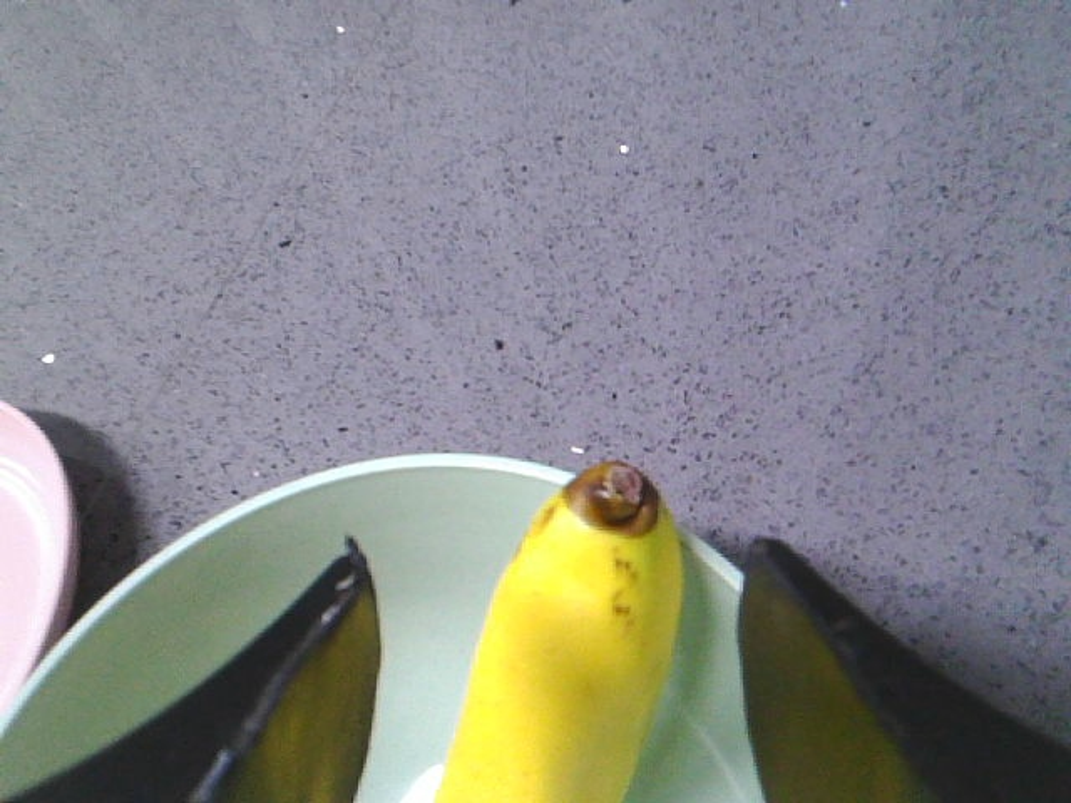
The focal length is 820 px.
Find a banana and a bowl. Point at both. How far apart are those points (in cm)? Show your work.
Banana: at (574, 653), depth: about 15.6 cm
Bowl: at (437, 522), depth: about 20.1 cm
Difference in the image plane: about 3.6 cm
Depth difference = 20.1 - 15.6 = 4.5 cm
Distance = sqrt(difference in the image plane^2 + depth difference^2) = sqrt(3.6^2 + 4.5^2) = 5.8 cm
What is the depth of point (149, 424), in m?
0.338
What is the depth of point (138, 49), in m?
0.509
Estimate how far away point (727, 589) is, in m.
0.165
